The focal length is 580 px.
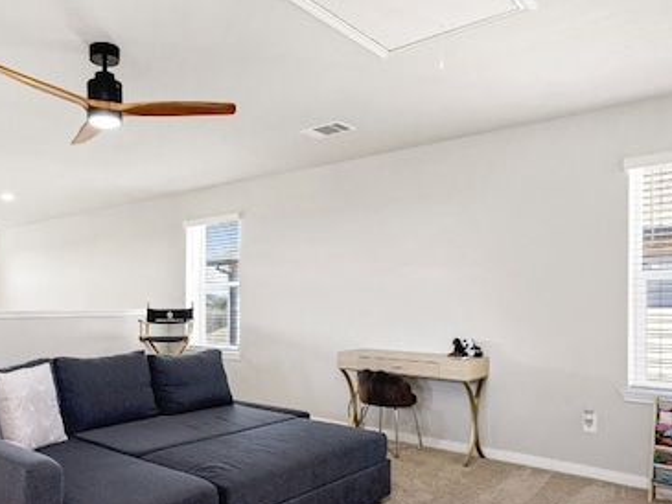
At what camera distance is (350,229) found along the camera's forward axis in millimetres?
5399

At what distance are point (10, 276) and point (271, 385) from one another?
569cm

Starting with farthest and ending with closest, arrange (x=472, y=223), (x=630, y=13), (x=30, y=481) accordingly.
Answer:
(x=472, y=223) → (x=630, y=13) → (x=30, y=481)

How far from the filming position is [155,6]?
2.57 m

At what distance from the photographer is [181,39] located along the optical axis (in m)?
2.91

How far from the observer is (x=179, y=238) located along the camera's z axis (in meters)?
6.66

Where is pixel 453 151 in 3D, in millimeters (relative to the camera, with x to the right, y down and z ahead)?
(893, -775, 4902)

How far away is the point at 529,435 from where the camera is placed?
14.4 ft

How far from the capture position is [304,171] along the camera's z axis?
226 inches

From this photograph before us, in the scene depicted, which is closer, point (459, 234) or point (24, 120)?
point (24, 120)

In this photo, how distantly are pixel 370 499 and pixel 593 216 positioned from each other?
2.45m

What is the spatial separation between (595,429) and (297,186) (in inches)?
127

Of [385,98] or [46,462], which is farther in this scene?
[385,98]

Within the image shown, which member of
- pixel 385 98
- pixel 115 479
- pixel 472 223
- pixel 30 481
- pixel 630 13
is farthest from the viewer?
pixel 472 223

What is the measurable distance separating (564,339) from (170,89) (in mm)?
3142

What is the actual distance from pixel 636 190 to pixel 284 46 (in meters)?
2.57

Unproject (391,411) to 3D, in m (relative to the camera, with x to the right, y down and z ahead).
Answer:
(0.46, 1.38, 5.06)

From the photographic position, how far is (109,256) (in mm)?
7373

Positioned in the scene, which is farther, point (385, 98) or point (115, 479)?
point (385, 98)

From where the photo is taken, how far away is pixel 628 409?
13.4ft

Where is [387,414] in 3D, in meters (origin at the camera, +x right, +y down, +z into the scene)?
(0.43, 1.42, 5.08)

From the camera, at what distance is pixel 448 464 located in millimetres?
4273

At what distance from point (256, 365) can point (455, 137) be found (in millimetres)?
2903
